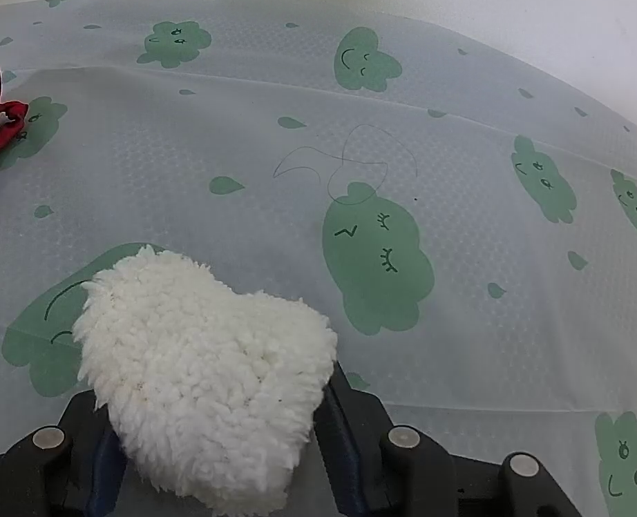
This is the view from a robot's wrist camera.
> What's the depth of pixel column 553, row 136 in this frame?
237 mm
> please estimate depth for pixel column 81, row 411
78 mm
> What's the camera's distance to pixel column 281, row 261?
143 mm
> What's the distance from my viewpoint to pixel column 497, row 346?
137 mm
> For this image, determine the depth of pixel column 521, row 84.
264 mm
